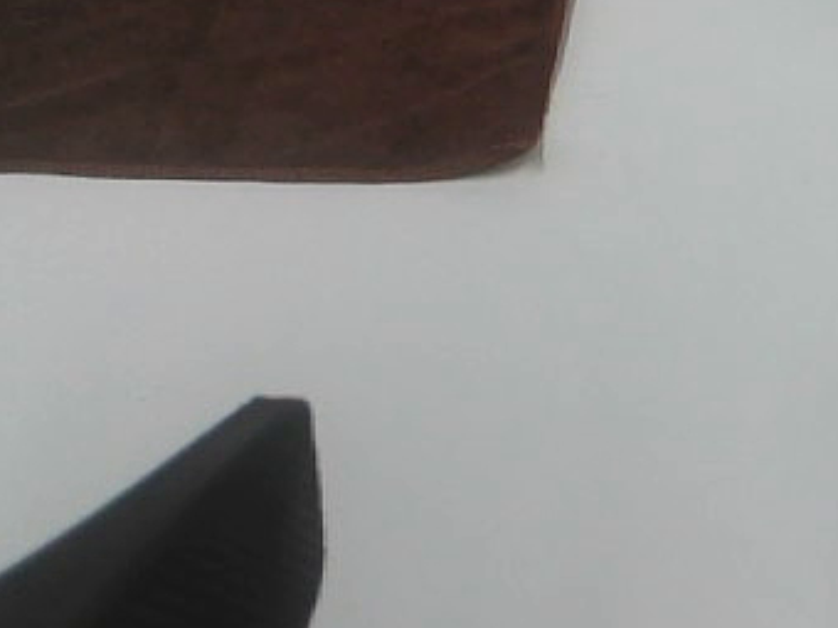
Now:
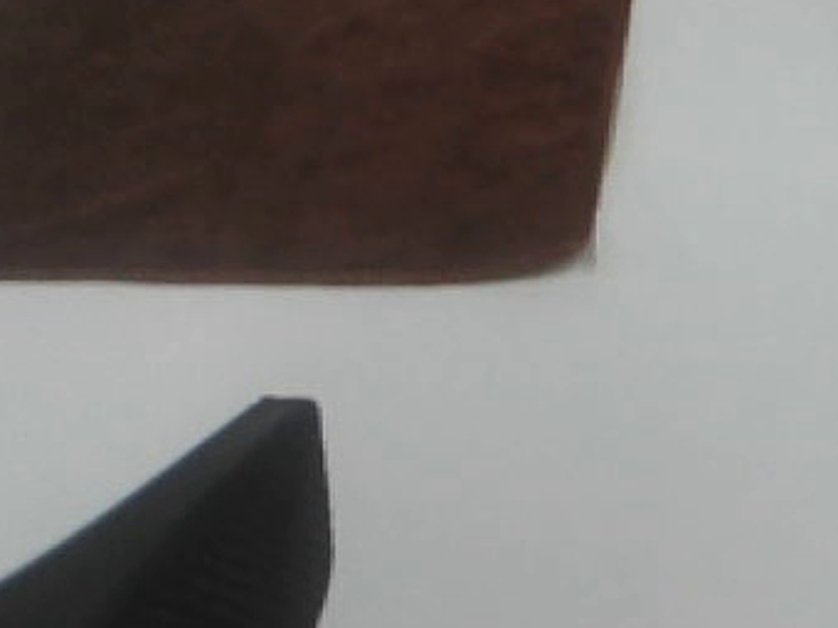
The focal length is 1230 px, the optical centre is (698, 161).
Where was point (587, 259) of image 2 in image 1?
[536, 161]
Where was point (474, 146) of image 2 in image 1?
[424, 52]
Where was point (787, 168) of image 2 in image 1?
[740, 80]
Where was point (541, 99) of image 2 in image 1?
[493, 8]
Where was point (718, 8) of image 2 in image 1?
out of view
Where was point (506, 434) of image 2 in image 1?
[452, 329]
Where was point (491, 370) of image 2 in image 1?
[438, 268]
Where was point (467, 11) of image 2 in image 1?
out of view
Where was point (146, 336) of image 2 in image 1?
[82, 229]
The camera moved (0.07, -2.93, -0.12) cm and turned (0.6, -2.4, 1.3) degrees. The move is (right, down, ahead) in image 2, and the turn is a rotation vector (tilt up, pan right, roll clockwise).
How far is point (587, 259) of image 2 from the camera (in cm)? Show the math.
Same point in image 1: (536, 161)
Lens distortion: small
With the camera's turn undone = (536, 161) rotated by (-0.6, 2.4, -1.3) degrees = (588, 177)
Disparity in y = 177 - 259 = -82 px
Pixels from centre = 177 - 161 = 16 px
Depth = (focal length * move down - pixels from centre * move ahead) / disparity = (1230 * (-2.93) - 16 * (-0.12)) / (-82) = (-3603.9 - (-1.92)) / (-82) = -3601.98 / (-82) = 43.9 cm
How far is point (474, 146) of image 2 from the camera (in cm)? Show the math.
Same point in image 1: (424, 52)
Lens distortion: small
With the camera's turn undone = (424, 52) rotated by (-0.6, 2.4, -1.3) degrees = (476, 71)
Disparity in y = 71 - 146 = -75 px
Pixels from centre = 71 - 161 = -90 px
Depth = (focal length * move down - pixels from centre * move ahead) / disparity = (1230 * (-2.93) - (-90) * (-0.12)) / (-75) = (-3603.9 - 10.8) / (-75) = -3614.7 / (-75) = 48.2 cm
